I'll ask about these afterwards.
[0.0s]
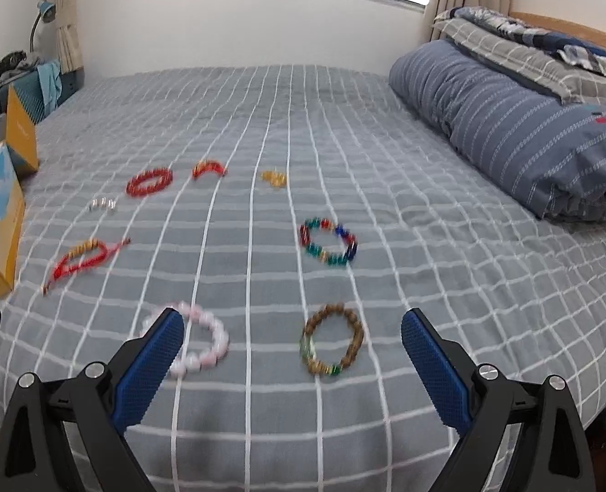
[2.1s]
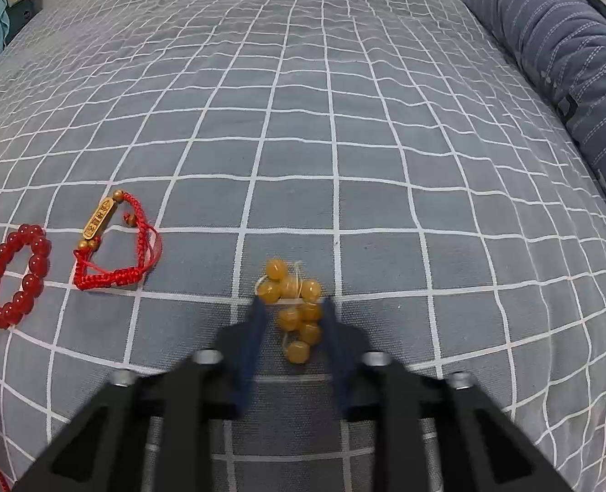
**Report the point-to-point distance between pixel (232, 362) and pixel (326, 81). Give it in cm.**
I get 24.8 cm.

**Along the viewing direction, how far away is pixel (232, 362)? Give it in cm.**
That's 7.8 cm.

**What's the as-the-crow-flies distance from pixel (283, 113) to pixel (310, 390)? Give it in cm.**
Straight line: 18.8 cm.

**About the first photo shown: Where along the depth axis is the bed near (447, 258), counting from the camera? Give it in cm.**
Close to 30.0 cm.

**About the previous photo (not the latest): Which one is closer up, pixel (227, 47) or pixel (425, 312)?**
Pixel (425, 312), it seems.

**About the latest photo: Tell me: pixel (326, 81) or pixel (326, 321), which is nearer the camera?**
The nearer one is pixel (326, 321).

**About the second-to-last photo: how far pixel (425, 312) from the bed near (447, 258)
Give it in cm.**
Roughly 9.0 cm in a straight line.

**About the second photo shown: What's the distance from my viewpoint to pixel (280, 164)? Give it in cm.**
17.1 cm, roughly.

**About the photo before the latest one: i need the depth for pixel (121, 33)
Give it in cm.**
Roughly 82.1 cm.

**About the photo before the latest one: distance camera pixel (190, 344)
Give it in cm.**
I'd say 20.0 cm.

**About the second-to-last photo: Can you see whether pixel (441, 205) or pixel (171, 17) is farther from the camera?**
Pixel (171, 17) is further.

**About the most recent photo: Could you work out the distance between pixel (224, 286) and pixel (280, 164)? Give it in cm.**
Straight line: 8.5 cm.

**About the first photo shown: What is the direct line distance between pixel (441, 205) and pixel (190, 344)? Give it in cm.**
Just about 36.4 cm.

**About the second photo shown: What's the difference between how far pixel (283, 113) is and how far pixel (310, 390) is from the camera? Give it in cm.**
Roughly 8.9 cm.

